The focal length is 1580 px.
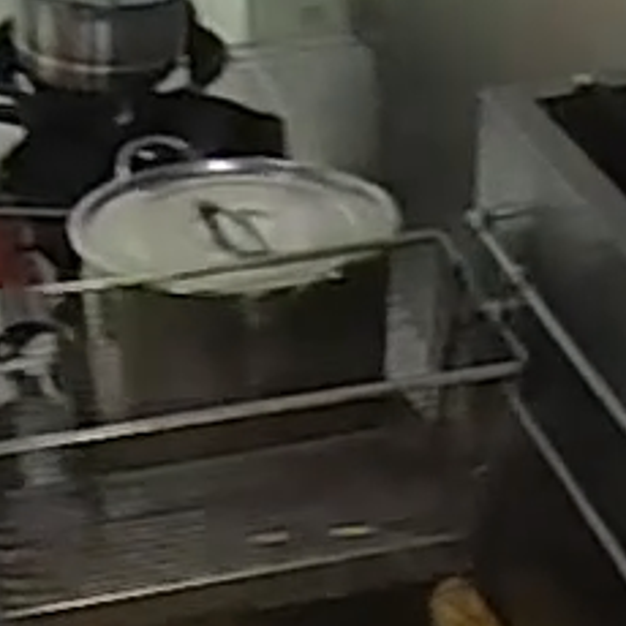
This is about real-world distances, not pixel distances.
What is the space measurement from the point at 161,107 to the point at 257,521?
36.58 inches

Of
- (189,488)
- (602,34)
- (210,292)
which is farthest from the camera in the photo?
(602,34)

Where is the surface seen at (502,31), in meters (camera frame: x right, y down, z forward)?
(0.243, -0.363, 2.078)

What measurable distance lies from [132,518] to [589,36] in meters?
1.215

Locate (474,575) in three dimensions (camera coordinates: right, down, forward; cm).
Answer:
(12.6, 20.4, 121.9)

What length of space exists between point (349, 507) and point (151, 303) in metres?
0.269

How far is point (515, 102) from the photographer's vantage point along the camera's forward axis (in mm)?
1040

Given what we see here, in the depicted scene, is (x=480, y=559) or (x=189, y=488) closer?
(x=189, y=488)

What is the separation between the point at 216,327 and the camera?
1219mm

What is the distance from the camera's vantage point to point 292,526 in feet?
3.409

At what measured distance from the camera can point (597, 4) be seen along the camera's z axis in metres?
2.002

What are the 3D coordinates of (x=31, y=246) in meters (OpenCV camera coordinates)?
(-0.316, -0.075, 1.766)

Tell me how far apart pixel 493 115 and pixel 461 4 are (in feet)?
3.488

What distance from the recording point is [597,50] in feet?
6.584

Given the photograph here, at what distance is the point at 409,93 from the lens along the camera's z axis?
2171 millimetres

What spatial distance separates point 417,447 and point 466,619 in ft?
0.646

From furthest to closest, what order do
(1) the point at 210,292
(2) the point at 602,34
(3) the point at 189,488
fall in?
(2) the point at 602,34, (1) the point at 210,292, (3) the point at 189,488

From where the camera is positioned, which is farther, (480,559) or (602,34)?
(602,34)

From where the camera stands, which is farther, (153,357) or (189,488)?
(153,357)

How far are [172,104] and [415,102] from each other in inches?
16.74

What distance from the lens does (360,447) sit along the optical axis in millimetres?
1043

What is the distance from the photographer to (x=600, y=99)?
0.971 metres

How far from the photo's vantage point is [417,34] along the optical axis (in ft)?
7.044
